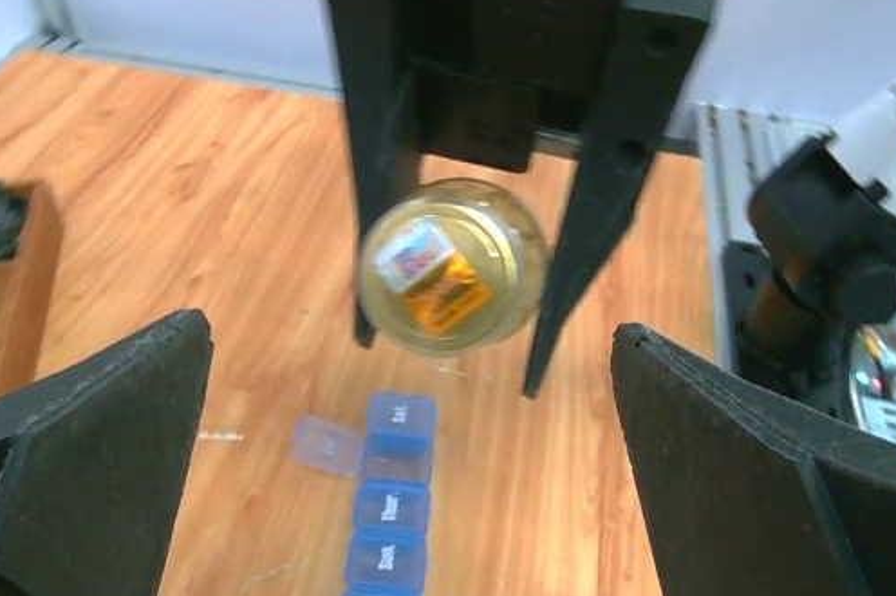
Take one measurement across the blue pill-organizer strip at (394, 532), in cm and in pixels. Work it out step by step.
True size ≈ 3.6 cm
Edges: (354, 529), (424, 535)
Apparent size = √((424 - 354)² + (535 - 529)²) = 70 px
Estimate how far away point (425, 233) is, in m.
0.17
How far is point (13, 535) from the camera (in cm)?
7.8
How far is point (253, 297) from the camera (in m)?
0.51
